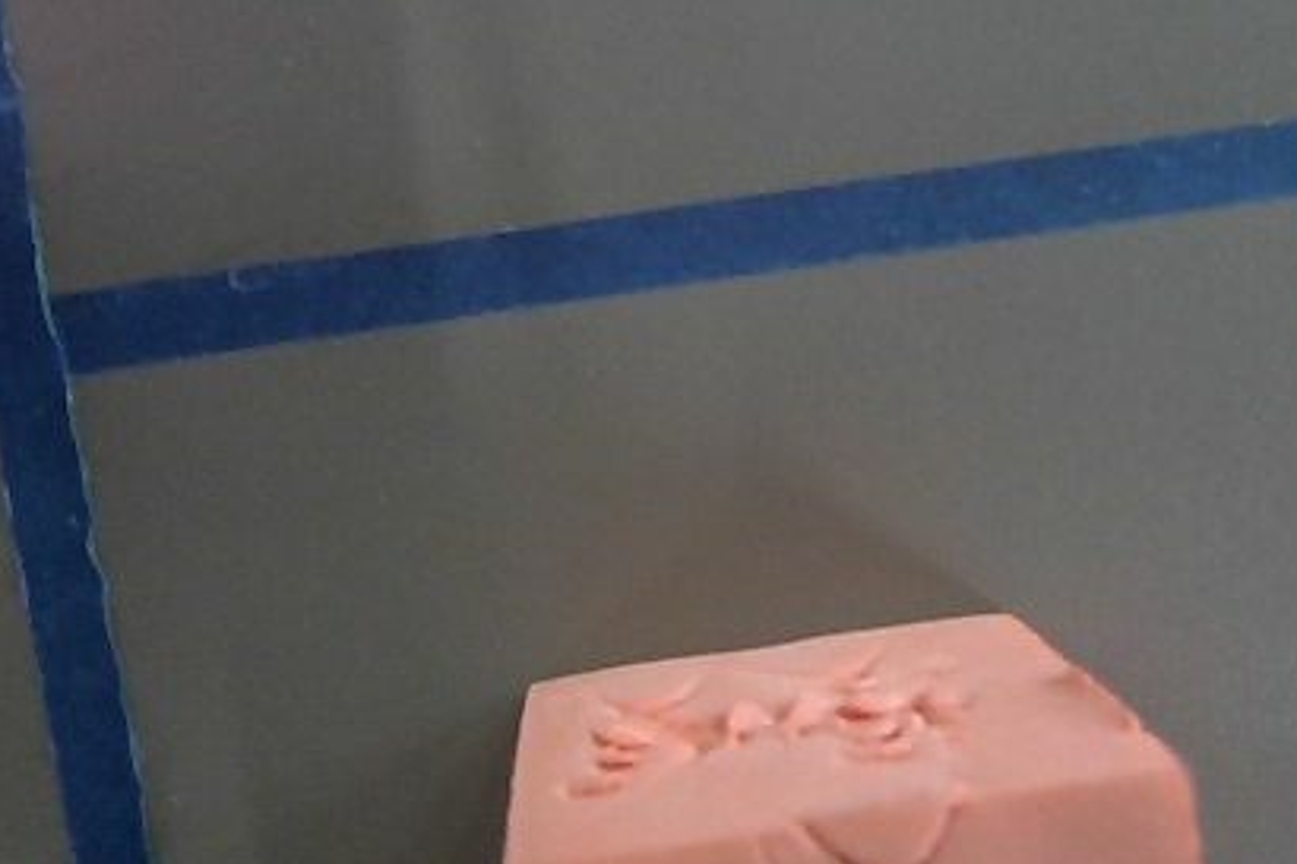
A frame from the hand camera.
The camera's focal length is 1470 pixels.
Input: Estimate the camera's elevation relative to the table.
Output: It's 18.1 cm up.
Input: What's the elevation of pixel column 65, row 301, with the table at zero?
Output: Its height is 0.0 cm.
